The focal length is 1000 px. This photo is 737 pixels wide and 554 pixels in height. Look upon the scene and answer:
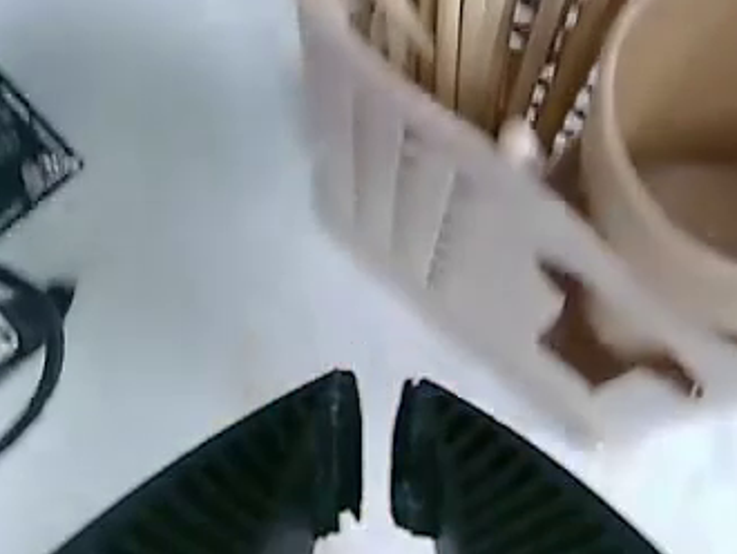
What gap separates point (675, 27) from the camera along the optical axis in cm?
21.0

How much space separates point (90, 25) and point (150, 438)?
0.543ft

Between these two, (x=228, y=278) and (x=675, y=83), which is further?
(x=228, y=278)

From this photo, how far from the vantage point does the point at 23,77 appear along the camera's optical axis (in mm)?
396

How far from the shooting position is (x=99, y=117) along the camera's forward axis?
390 mm

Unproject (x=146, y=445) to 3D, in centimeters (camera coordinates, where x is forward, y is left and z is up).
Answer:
(35.6, 7.7, -5.8)

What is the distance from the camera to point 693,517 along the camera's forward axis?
0.347 m

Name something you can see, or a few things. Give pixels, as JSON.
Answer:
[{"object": "basket", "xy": [454, 249]}]

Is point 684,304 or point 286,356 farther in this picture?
point 286,356

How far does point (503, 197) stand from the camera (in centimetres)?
21.3

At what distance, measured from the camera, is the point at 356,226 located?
0.331 m

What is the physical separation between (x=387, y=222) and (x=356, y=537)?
115 mm

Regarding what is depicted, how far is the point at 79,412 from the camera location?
358 mm

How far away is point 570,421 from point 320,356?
0.091 meters

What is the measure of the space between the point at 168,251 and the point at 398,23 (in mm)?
173

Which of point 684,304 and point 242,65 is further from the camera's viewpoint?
point 242,65

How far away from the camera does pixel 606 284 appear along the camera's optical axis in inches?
8.29

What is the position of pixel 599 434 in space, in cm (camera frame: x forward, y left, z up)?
(33.8, -7.8, -5.3)
